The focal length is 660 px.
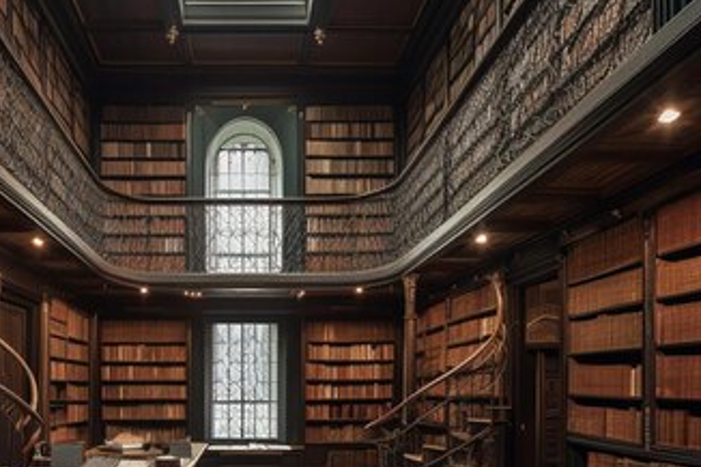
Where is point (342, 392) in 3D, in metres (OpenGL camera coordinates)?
(-0.11, -2.30, -9.39)

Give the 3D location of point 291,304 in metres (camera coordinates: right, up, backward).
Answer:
(-0.86, -1.02, -9.38)

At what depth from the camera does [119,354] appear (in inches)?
351

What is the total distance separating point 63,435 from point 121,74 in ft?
17.1

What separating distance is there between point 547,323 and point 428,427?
2331 millimetres

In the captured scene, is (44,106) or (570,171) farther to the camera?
(44,106)

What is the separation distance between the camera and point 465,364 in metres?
5.74

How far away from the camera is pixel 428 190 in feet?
25.0

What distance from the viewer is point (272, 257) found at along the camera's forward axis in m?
8.84

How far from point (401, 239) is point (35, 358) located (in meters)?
4.64

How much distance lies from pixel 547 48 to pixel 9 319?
564cm

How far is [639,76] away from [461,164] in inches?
130

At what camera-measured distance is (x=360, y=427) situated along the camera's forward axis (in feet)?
30.5

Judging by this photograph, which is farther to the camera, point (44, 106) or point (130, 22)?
point (130, 22)

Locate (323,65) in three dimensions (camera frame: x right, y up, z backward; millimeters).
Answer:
(-439, 2364, -9907)

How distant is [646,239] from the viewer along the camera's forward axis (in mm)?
4891

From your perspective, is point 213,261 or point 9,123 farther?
point 213,261

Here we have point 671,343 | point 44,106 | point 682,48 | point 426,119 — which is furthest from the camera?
point 426,119

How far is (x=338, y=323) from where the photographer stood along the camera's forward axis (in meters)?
9.57

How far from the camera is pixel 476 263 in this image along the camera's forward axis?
7540mm

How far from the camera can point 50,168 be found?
248 inches

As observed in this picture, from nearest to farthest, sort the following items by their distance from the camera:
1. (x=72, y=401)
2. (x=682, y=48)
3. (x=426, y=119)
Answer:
(x=682, y=48)
(x=72, y=401)
(x=426, y=119)

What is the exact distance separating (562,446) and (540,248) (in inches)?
69.5
